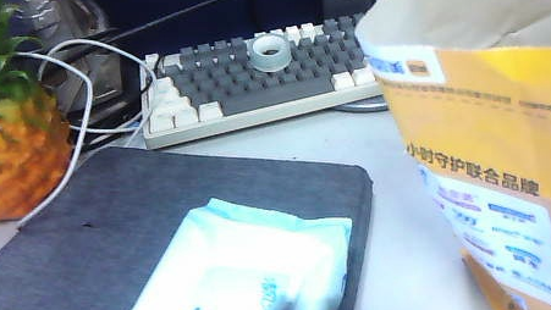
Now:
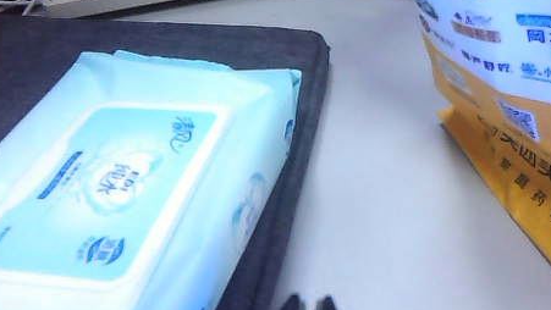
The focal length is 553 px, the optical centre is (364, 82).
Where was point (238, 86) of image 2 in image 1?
[306, 245]
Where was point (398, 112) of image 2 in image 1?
[428, 247]
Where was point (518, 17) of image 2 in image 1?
[506, 247]
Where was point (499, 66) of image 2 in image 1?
[496, 267]
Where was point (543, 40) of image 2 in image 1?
[524, 262]
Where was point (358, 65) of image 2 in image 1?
[396, 197]
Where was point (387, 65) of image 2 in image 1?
[420, 198]
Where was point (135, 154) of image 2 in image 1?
out of view
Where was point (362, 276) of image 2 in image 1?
out of view
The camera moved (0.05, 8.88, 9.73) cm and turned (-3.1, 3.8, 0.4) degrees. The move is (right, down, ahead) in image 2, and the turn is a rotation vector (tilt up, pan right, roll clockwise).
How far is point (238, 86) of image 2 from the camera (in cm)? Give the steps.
Match in image 1: (306, 245)
Lens distortion: small
Without the rotation = (306, 245) rotated by (3.1, -3.8, -0.4) degrees = (271, 215)
Disparity in y = 215 - 86 = 129 px
Pixels from centre = 215 - 82 = 133 px
Depth = (focal length * move down - pixels from centre * move ahead) / disparity = (553 * 8.88 - 133 * 9.73) / 129 = (4910.64 - 1294.09) / 129 = 3616.55 / 129 = 28.0 cm
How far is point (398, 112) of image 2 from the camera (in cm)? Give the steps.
Match in image 1: (428, 247)
Lens distortion: small
Without the rotation = (428, 247) rotated by (3.1, -3.8, -0.4) degrees = (391, 214)
Disparity in y = 214 - 112 = 102 px
Pixels from centre = 214 - 82 = 132 px
Depth = (focal length * move down - pixels from centre * move ahead) / disparity = (553 * 8.88 - 132 * 9.73) / 102 = (4910.64 - 1284.36) / 102 = 3626.28 / 102 = 35.6 cm
